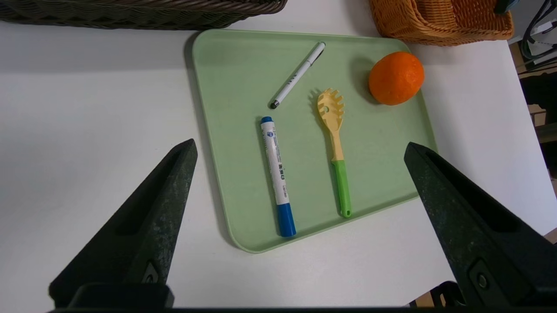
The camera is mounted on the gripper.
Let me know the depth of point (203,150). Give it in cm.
Point (203,150) sits about 31.7 cm away.

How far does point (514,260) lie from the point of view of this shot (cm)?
Around 6.7 cm.

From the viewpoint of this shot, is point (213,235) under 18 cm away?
no

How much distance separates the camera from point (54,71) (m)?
It's 0.269 m away.

